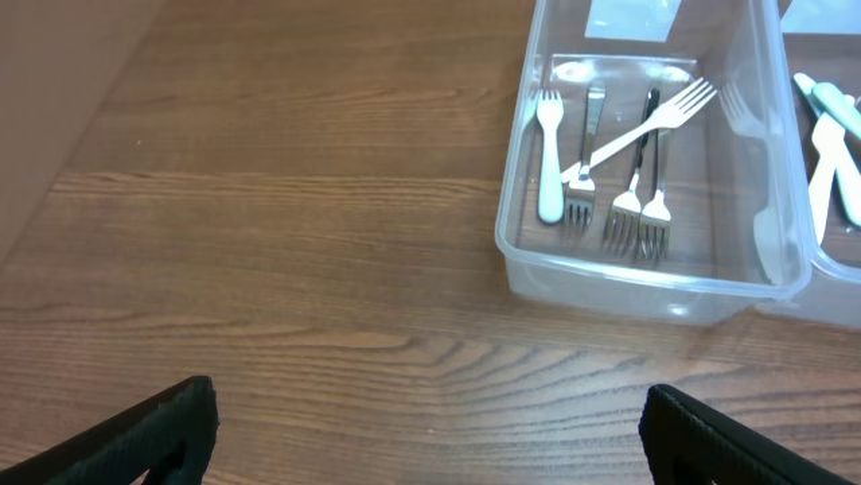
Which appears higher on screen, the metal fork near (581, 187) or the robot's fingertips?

the metal fork near (581, 187)

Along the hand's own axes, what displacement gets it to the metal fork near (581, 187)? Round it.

right: 14cm, then down: 6cm, then forward: 32cm

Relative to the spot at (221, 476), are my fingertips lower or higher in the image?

higher

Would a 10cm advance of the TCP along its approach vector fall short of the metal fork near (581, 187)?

yes

